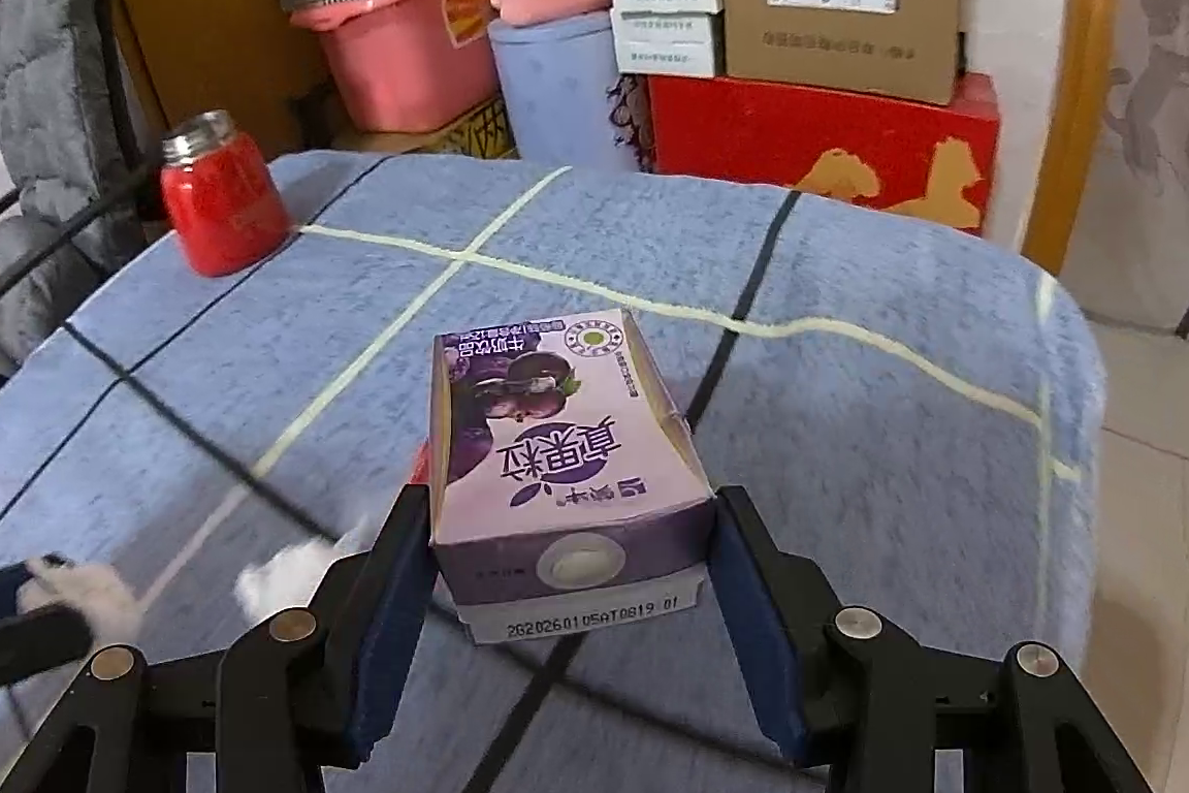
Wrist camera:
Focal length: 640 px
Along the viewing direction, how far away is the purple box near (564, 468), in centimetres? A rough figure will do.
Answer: around 12 centimetres
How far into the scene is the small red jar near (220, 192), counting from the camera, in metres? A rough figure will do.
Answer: around 0.37 metres
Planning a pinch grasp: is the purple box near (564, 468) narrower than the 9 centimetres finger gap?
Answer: yes
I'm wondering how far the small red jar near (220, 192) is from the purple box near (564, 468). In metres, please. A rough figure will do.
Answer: around 0.36 metres
